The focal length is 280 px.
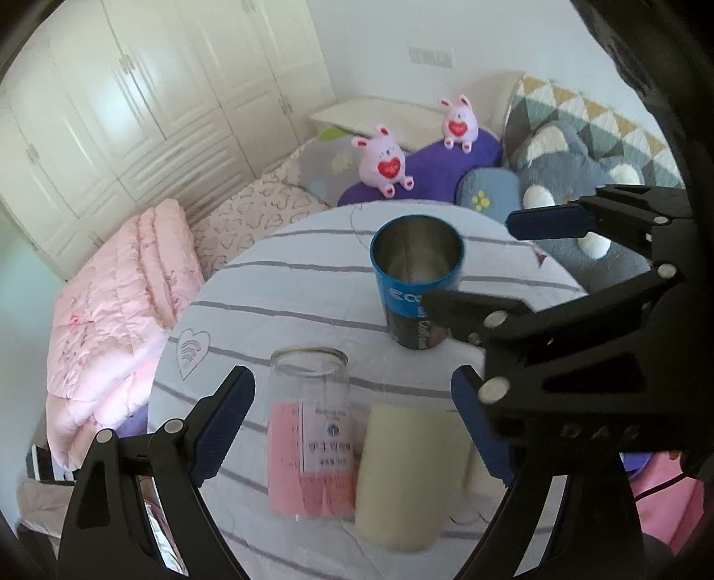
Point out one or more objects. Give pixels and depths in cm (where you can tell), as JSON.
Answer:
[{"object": "cream cup", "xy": [404, 478], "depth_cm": 13.8}, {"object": "clear glass jar", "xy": [310, 440]}]

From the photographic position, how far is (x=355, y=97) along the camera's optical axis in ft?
4.90

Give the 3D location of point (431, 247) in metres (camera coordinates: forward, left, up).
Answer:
(0.204, -0.062, 0.036)

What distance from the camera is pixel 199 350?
0.974 ft

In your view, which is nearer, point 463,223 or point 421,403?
point 421,403

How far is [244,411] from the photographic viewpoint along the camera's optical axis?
0.319 ft

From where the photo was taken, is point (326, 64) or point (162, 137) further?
point (326, 64)

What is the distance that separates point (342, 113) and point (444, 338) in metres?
1.48

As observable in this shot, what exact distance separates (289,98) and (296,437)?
198.9 cm

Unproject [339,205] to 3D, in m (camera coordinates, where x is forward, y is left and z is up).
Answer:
(0.669, 0.028, 0.223)

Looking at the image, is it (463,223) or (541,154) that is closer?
(463,223)

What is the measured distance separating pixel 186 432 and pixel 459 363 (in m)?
0.22

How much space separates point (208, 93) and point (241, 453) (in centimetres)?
183.7

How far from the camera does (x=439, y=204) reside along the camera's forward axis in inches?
13.94

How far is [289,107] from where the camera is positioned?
1542 mm

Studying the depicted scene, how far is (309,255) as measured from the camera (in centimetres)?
34.6

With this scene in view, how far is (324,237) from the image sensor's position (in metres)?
0.36

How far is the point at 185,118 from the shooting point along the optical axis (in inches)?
47.10
